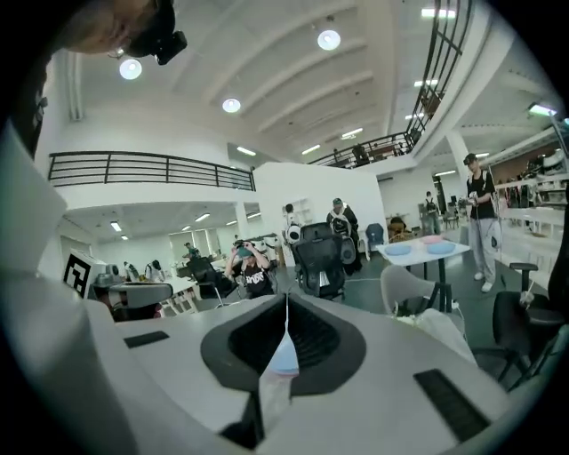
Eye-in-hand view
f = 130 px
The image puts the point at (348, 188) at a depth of 3.4 m.
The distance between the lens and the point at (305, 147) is 7.2 m.
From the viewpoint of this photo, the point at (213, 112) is 3.8 m away.
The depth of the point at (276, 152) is 6.4 m.
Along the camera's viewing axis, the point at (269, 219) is 4.5 m out.
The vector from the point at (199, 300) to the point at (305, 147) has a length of 8.6 m.
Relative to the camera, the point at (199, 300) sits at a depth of 2.5 m.
